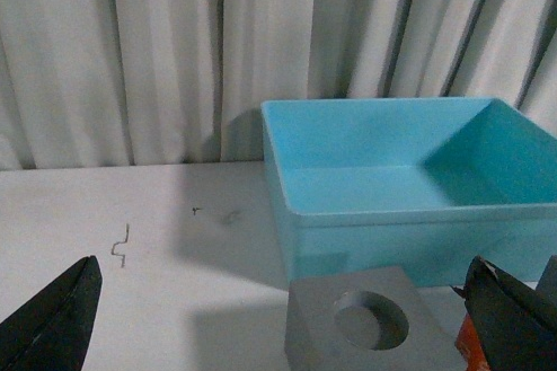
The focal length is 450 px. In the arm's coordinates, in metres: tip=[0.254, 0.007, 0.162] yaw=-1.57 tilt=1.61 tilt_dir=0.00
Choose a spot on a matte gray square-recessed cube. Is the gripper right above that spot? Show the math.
Matte gray square-recessed cube: pixel (374, 363)
Where the gripper would land: below the picture
Gap right in the picture ≈ 0.083 m
Gap up in the picture ≈ 0.107 m
Picture right, in the arm's axes = (cos(yaw), sin(yaw)) = (cos(-1.57), sin(-1.57)) = (0.001, -1.000)
Picture up, in the arm's axes = (-sin(yaw), cos(yaw)) = (1.000, 0.001)
Move = gap right × picture right + gap up × picture up = 0.083 × (0.001, -1.000) + 0.107 × (1.000, 0.001) = (0.107, -0.083) m
Target = tip + move = (0.254, 0.007) + (0.107, -0.083) = (0.361, -0.076) m
Length of the move = √(0.107² + (-0.083)²) = 0.135 m
Lined up (within 0.02 m)? 0.135 ≥ 0.02, so no
